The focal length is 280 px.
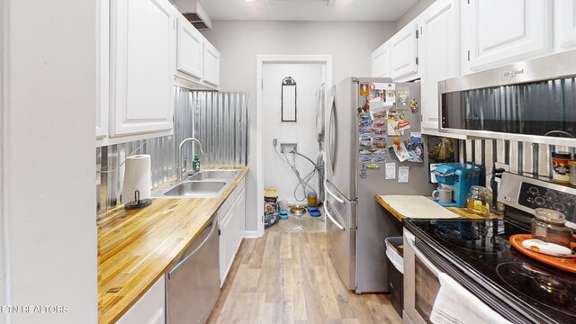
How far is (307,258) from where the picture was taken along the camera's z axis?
2.98 m

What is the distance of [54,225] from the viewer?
1.26ft

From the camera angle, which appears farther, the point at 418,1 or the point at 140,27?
the point at 418,1

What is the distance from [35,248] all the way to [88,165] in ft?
0.53

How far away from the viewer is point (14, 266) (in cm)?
32

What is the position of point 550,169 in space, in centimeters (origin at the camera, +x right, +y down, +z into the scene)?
(146, 4, 154)

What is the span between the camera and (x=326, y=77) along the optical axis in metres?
3.52

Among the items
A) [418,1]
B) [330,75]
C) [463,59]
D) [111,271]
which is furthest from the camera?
[330,75]

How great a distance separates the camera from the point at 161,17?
1.73 m

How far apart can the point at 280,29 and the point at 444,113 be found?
2.43 m

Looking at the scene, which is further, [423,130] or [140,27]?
[423,130]

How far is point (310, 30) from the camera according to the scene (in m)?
3.44

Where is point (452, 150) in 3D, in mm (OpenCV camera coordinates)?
(1410, -97, 2361)

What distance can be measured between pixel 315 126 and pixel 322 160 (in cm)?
65

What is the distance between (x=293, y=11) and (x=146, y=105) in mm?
2280

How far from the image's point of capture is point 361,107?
7.38 ft

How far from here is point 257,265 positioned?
2.81 metres

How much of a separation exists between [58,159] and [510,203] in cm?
197

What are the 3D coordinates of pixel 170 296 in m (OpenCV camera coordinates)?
(-0.51, 0.59, 1.20)

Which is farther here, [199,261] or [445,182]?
[445,182]

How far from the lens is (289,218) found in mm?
4352

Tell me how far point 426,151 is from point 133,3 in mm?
2259

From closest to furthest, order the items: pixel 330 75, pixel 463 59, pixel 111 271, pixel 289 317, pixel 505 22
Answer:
pixel 111 271 → pixel 505 22 → pixel 463 59 → pixel 289 317 → pixel 330 75
